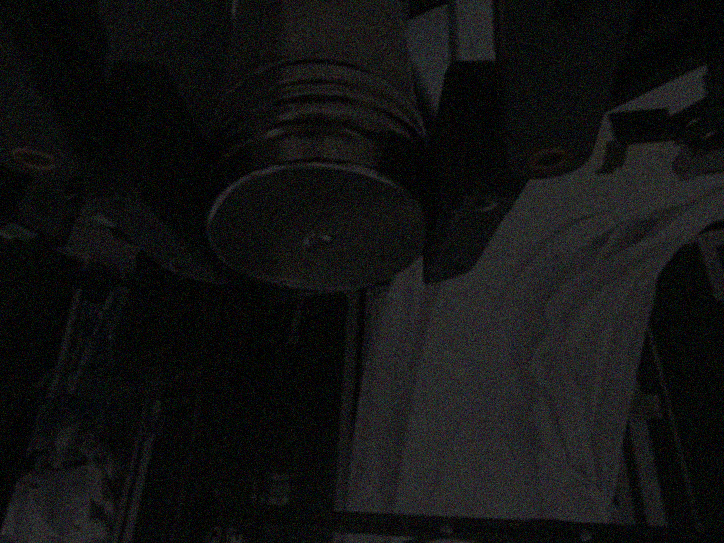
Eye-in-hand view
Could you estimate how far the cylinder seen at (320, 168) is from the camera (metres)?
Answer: 0.07 meters.
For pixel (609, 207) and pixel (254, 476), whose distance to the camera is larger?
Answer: Pixel (254, 476).
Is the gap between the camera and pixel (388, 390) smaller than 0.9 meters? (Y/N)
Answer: N.
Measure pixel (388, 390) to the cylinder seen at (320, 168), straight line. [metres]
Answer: 1.70 meters.
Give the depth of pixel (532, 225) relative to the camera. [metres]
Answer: 1.70 meters.
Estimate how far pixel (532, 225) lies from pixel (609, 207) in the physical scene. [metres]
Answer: 0.25 meters.
